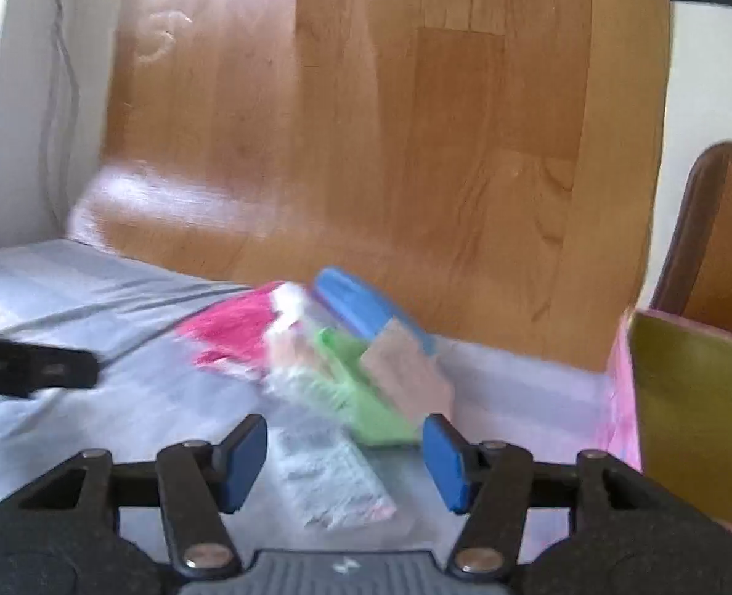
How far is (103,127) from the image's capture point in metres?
0.608

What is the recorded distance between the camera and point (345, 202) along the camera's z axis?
500mm

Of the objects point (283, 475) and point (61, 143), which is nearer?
point (283, 475)

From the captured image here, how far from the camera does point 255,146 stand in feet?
1.715

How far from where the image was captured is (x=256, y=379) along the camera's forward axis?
0.294m

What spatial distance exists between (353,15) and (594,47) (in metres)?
0.253

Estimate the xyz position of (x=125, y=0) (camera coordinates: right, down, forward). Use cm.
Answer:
(-36.8, -47.3, 53.5)

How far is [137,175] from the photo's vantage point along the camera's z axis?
590 mm

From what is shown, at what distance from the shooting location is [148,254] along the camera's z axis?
56.7 centimetres

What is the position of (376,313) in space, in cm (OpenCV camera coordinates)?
(0.8, 1.2, 35.1)

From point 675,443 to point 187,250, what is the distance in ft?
1.860

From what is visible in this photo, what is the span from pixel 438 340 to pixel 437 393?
0.164 m

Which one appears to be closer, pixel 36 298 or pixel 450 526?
pixel 450 526

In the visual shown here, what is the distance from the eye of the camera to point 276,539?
175mm

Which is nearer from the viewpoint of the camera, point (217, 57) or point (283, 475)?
point (283, 475)

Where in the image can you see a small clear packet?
[329, 481]

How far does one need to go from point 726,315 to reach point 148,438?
51.3 cm

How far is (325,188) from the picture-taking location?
50.4 cm
